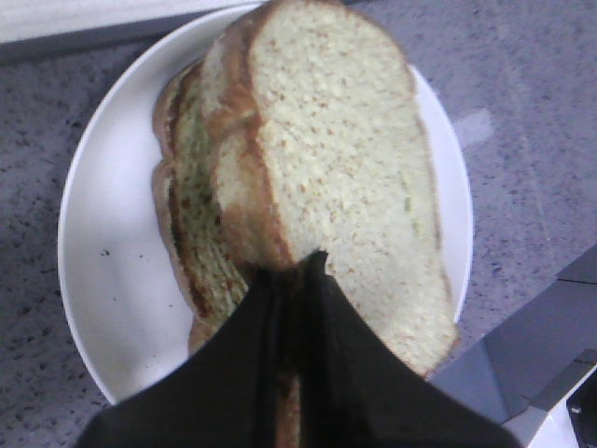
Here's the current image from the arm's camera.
### The surface at column 491, row 427 further away than the surface at column 14, row 252? Reply YES or NO.
NO

### Find the distance between the surface at column 295, row 173 and the camera. Roughly is fine. Spell it out.
Thirteen centimetres

### Can you tell how far the surface at column 326, row 16 is from the camera? Roughly is fine. Spell it out.
Fifteen centimetres

### Depth of the surface at column 7, row 116 from the viewer? Roughly is fine. Spell it out.
Fifteen centimetres

### Distance of the surface at column 86, row 235 from the lens? Roughly is fine. Spell it out.
Sixteen centimetres

### Give me the range from the camera to the surface at column 370, row 172. Roughly is fine. Spell it out.
Sixteen centimetres

### Kindly provide the distance between the surface at column 7, row 116 and the surface at column 370, row 172. Roughly is fine. Spell it out.
Twelve centimetres

### What distance separates the surface at column 326, row 16 from the surface at column 491, row 427? Roughly is fine. Spell it out.
Twelve centimetres

